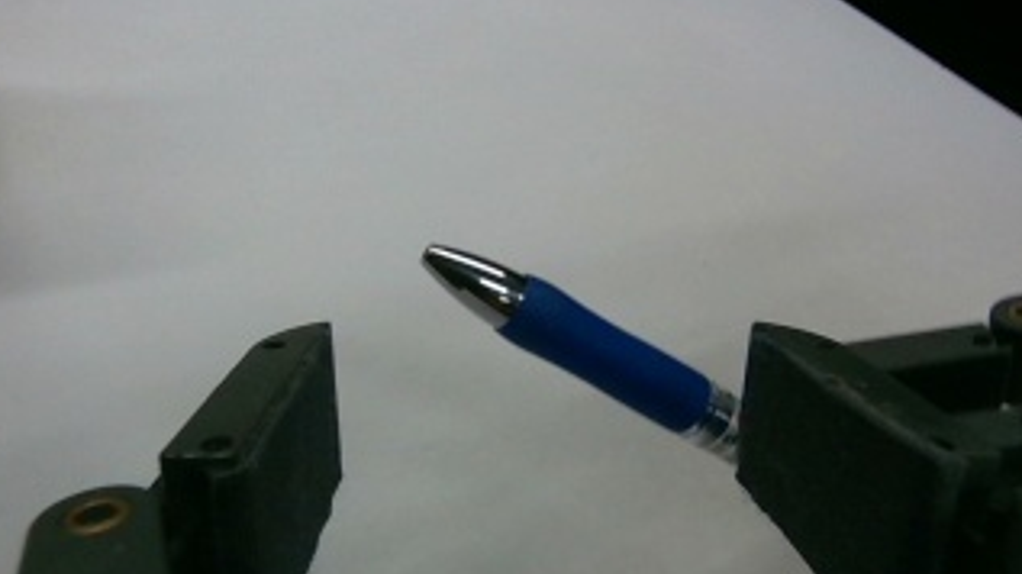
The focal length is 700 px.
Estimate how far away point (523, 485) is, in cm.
18.3
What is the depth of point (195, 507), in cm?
6.9
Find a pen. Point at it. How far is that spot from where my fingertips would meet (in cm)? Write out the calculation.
Where the fingertips would meet: at (541, 369), depth ~ 11.4 cm
Pen: at (527, 311), depth ~ 11.3 cm
Forward = object depth - fingertip depth = 11.3 - 11.4 = -0.1 cm
Right of the fingertips ~ -0.2 cm
Down from the fingertips ~ -0.9 cm
Straight-line distance = sqrt(forward**2 + right**2 + down**2) = sqrt((-0.1)**2 + (-0.2)**2 + (-0.9)**2) = 0.9 cm
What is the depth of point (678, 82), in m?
0.372
